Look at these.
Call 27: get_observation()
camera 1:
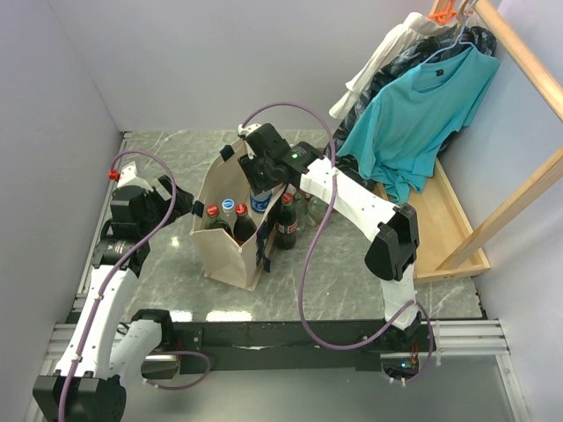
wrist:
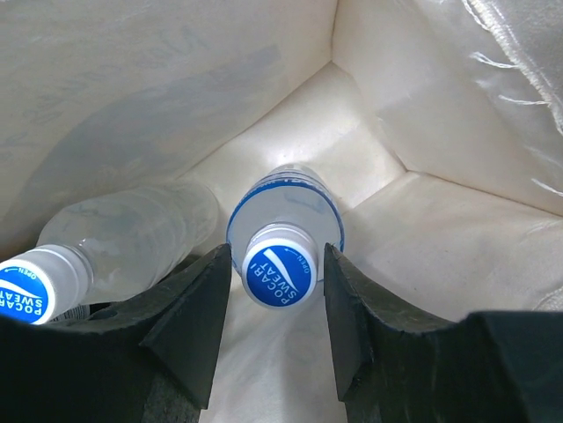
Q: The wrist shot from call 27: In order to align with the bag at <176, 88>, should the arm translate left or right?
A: left
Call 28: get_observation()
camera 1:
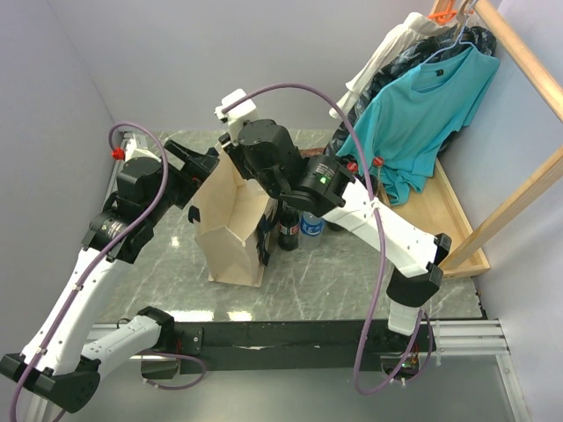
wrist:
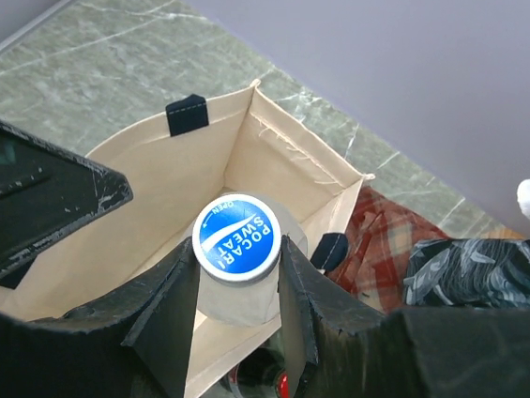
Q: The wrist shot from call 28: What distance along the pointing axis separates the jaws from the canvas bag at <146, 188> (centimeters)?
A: 17.4
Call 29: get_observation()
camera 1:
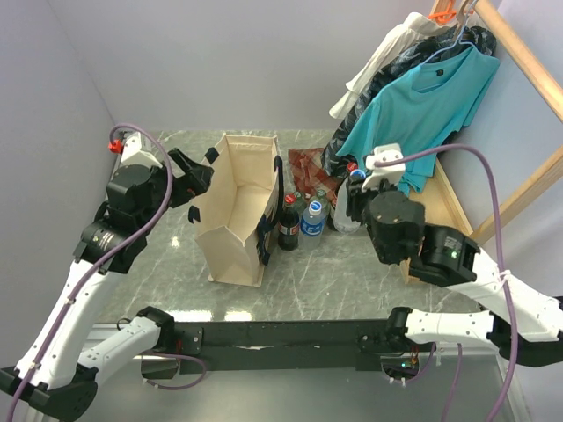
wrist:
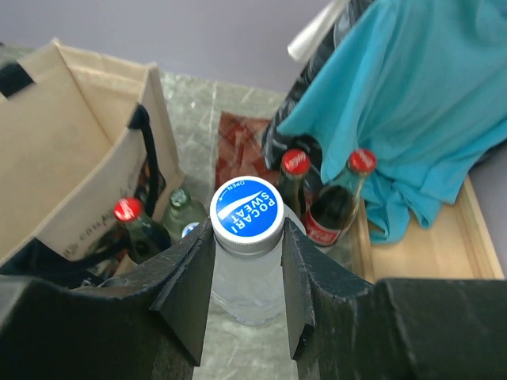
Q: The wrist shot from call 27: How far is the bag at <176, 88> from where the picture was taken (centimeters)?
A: 17.9
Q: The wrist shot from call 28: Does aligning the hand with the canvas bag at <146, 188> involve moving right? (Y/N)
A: N
